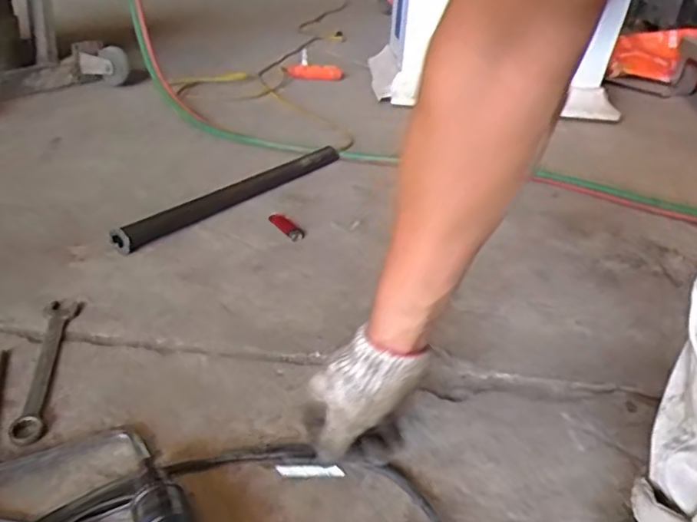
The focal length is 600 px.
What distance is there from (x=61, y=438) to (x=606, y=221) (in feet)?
3.007

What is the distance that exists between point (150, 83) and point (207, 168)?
0.560 metres

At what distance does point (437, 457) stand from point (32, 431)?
38.4 cm

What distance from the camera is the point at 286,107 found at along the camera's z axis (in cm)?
154.7

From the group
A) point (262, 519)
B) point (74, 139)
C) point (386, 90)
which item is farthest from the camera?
point (386, 90)

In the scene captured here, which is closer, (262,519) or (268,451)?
(262,519)

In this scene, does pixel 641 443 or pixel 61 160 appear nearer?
pixel 641 443

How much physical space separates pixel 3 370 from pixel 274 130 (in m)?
0.881

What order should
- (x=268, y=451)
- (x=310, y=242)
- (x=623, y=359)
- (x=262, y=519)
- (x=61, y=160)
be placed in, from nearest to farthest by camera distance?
(x=262, y=519) < (x=268, y=451) < (x=623, y=359) < (x=310, y=242) < (x=61, y=160)

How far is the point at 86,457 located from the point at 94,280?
0.307 metres

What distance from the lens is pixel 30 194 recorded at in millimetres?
956

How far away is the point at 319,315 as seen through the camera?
30.10 inches

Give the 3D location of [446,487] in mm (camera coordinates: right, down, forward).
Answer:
(90, 207, 554)

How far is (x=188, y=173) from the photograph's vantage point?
1078mm

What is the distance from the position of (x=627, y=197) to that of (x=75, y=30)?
1877 mm

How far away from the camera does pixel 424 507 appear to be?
52.3 cm

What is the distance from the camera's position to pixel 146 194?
101.8 cm

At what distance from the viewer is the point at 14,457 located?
54.6 cm

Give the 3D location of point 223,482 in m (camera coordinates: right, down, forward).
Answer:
(-0.111, 0.197, 0.537)

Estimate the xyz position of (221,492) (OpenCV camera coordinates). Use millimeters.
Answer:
(-111, 203, 529)

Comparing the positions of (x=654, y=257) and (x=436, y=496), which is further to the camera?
(x=654, y=257)

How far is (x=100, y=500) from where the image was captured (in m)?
0.499

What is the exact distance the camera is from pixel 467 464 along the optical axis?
57.8 centimetres
